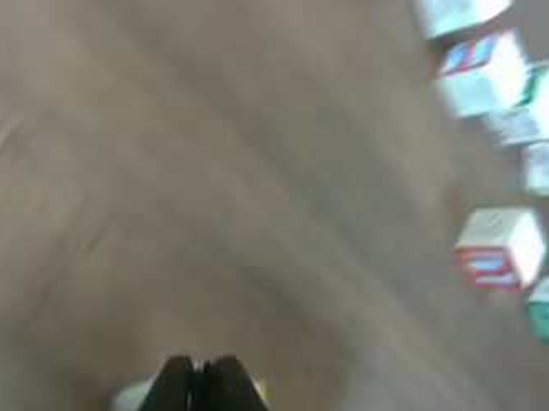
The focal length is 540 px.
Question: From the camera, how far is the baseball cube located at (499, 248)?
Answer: 10.6 in

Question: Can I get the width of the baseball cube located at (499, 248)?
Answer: 1.9 in

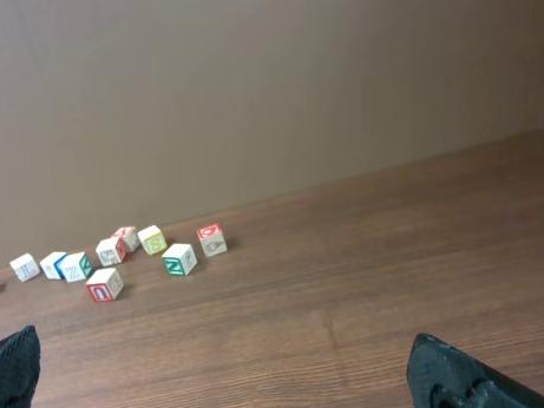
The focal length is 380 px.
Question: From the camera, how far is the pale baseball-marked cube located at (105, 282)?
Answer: 18.4 in

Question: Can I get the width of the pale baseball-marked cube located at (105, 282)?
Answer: 1.6 in

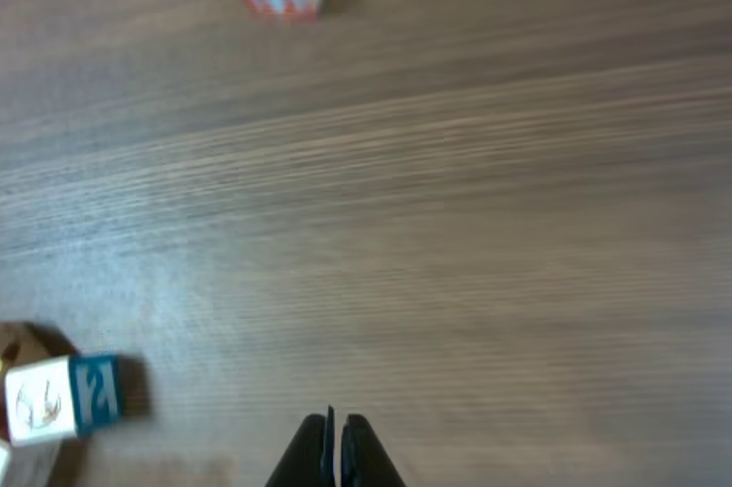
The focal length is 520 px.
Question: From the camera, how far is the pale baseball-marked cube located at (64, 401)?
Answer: 7.9 in

